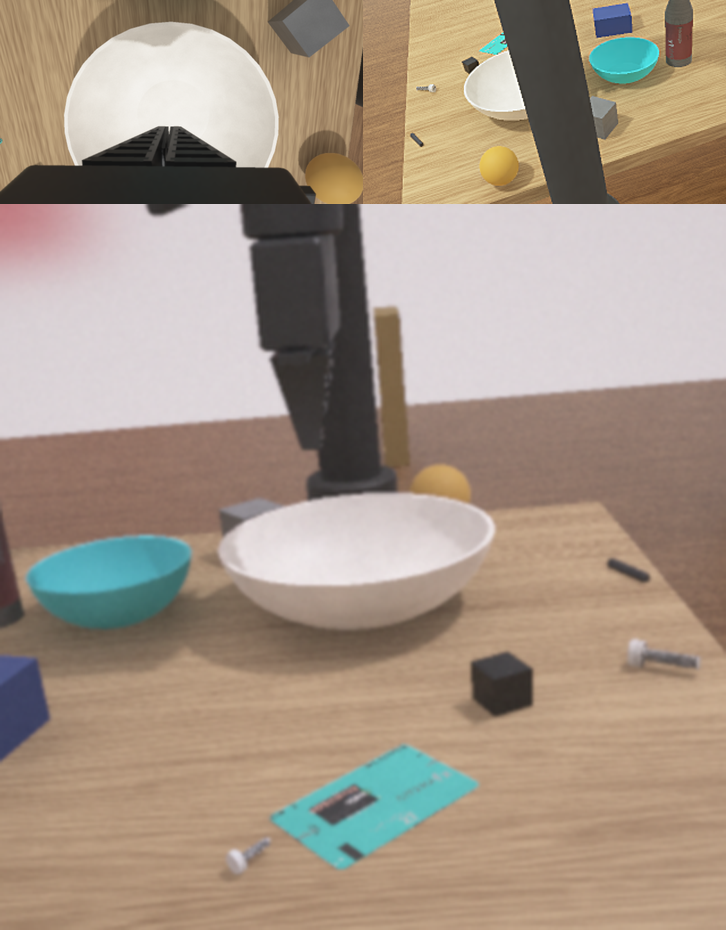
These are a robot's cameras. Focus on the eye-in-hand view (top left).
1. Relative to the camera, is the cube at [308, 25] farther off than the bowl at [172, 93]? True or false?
false
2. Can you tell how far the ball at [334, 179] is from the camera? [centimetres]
about 24.9 cm
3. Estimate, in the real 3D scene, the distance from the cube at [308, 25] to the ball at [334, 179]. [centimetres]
about 14.5 cm
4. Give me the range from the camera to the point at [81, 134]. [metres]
about 0.248 m
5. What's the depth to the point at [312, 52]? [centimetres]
about 22.4 cm
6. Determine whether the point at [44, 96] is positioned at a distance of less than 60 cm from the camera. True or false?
true
